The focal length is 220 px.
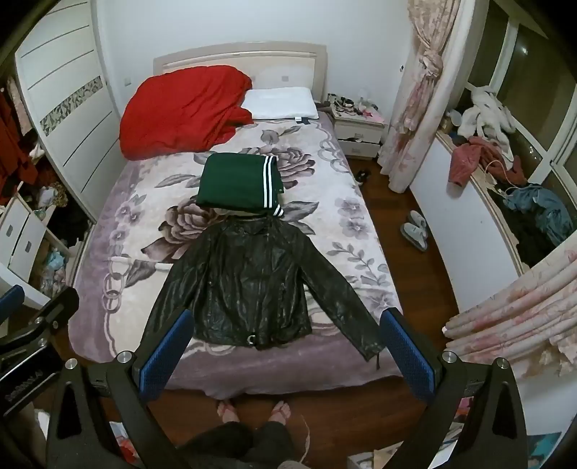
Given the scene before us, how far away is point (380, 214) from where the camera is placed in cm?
207.7

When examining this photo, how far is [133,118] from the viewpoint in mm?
1290

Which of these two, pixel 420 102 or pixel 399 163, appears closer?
pixel 420 102

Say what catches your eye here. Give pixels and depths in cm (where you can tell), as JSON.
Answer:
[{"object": "nightstand", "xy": [357, 134], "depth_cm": 217.0}, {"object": "cluttered sill", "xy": [505, 180]}]

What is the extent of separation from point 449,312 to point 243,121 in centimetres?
256.3

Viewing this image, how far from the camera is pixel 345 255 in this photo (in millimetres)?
1136

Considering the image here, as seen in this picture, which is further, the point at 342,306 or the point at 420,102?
the point at 420,102

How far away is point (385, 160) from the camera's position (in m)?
2.247

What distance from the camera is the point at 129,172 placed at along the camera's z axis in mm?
1381

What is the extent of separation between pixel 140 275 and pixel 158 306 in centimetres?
23.9

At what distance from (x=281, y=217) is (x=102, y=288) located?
1.125 meters

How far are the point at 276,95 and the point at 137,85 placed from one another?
1.742m

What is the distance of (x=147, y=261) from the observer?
39.78 inches

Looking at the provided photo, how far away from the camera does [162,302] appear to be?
87.1 centimetres

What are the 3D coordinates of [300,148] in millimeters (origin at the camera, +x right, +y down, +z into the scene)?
(89, -759, 1624)

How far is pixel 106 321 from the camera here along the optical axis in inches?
31.51

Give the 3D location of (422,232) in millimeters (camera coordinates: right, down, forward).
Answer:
(1319, -127, 1905)

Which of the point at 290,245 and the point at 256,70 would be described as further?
the point at 256,70
